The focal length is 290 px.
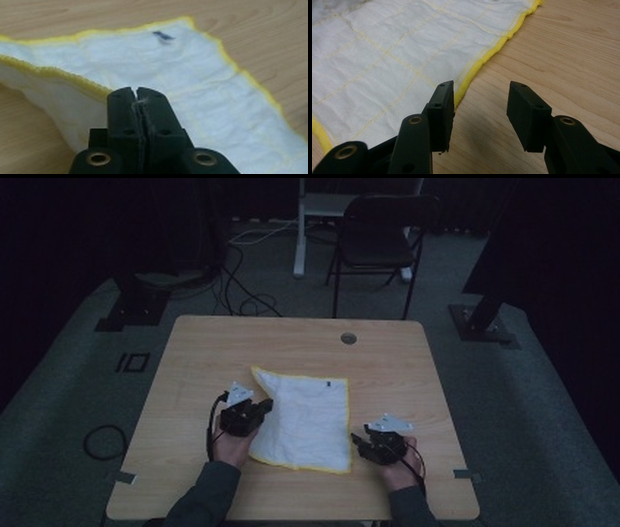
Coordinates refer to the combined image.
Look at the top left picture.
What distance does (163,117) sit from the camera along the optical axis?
9.1 centimetres

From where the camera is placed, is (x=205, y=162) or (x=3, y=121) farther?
(x=3, y=121)

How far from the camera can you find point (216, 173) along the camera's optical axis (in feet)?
0.226

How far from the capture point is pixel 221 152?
0.743 feet

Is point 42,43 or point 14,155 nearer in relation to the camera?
point 14,155

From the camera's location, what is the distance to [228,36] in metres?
0.348

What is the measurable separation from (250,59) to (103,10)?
16.5cm

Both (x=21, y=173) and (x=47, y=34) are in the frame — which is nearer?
(x=21, y=173)

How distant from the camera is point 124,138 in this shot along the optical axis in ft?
0.257

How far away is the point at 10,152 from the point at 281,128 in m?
0.220

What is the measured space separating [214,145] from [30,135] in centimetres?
13.6

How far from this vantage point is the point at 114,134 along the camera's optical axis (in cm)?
7.9

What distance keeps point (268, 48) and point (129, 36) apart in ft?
0.550

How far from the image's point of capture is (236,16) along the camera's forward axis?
0.387 m

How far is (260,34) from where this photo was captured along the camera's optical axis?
1.230 feet

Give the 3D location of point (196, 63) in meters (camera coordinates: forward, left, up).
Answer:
(0.284, -0.038, 0.022)

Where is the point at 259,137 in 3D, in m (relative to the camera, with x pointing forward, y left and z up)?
(0.250, -0.084, -0.041)
